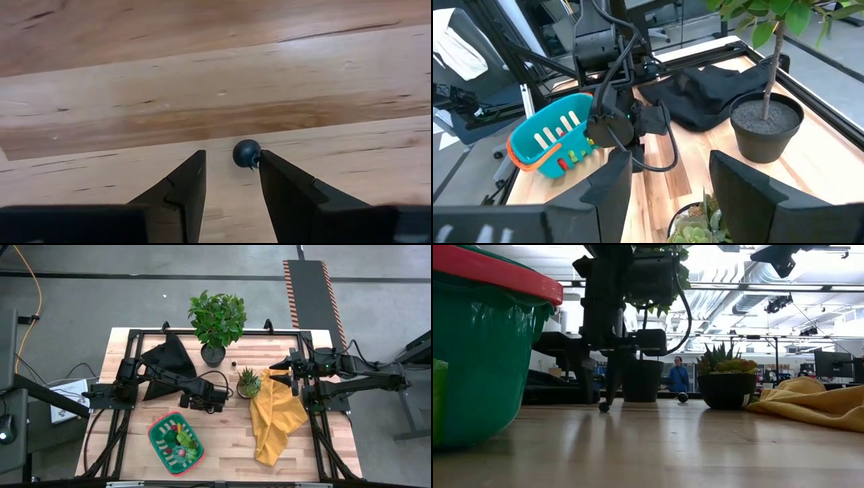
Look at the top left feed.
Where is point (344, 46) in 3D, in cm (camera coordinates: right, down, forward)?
(5.7, -3.5, 9.7)

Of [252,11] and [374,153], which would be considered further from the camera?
[374,153]

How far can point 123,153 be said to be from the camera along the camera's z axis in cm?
11.8

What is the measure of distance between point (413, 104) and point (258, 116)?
0.256 feet

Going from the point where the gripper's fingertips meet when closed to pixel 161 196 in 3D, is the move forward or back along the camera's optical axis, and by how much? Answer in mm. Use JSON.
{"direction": "back", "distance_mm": 48}

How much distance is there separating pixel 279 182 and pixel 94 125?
94mm

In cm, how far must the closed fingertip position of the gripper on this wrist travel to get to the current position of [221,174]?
1.9

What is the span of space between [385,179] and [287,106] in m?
0.078

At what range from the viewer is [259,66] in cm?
10.0

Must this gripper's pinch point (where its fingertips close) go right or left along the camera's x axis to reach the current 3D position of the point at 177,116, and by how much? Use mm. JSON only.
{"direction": "left", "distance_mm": 30}

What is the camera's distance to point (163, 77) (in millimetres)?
102

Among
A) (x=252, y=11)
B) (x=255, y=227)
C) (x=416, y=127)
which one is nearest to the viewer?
(x=252, y=11)

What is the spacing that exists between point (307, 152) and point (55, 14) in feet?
0.447

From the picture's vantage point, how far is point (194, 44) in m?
0.096

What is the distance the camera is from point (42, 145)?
116 millimetres

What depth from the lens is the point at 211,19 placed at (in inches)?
3.64

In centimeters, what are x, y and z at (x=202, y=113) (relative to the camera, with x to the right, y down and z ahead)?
(-0.7, -0.5, 10.9)

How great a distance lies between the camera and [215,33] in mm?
95

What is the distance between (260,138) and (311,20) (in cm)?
5.9

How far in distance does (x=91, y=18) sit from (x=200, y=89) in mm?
55

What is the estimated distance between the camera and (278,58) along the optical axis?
99mm

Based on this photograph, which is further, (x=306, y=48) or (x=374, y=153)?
(x=374, y=153)

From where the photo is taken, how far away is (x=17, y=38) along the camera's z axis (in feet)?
0.310

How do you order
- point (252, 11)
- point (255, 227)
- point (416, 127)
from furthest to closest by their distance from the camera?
point (255, 227), point (416, 127), point (252, 11)

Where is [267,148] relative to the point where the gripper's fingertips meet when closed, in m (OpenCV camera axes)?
(0.017, -0.005, 0.008)

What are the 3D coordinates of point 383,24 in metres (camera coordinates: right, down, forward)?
(0.072, -0.043, 0.094)
